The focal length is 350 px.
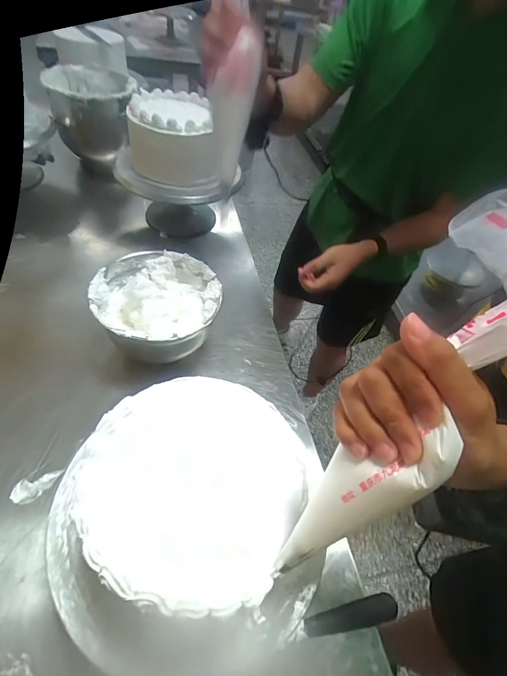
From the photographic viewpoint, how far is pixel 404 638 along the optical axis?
2.200 ft

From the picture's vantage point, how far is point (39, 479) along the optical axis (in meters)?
0.47

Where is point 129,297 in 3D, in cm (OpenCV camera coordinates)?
(-20.6, -6.7, 58.4)

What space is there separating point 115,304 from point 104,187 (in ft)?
1.94

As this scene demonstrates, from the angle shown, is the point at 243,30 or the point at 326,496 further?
the point at 243,30

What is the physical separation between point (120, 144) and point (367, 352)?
4.316ft

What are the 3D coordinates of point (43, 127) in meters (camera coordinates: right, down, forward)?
(-0.480, -0.482, 0.802)

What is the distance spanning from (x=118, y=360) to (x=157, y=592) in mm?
382

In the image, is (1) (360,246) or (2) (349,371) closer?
(1) (360,246)

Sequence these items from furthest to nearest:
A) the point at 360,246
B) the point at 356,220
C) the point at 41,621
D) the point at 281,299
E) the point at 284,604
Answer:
the point at 281,299, the point at 356,220, the point at 360,246, the point at 41,621, the point at 284,604

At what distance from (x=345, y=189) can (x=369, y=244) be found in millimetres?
217

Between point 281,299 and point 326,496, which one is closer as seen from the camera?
point 326,496

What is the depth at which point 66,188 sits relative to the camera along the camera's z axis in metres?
0.92

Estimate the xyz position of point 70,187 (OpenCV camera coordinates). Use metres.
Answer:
(-0.478, -0.393, 0.917)

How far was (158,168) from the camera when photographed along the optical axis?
29.55 inches

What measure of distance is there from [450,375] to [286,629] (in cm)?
30.0

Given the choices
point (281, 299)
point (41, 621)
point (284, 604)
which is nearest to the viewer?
point (284, 604)

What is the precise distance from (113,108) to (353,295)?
771mm

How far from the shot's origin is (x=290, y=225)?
211.8 centimetres

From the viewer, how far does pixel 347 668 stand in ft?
1.32

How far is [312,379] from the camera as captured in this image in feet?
4.13

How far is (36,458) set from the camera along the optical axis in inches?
20.13

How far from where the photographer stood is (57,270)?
28.74 inches
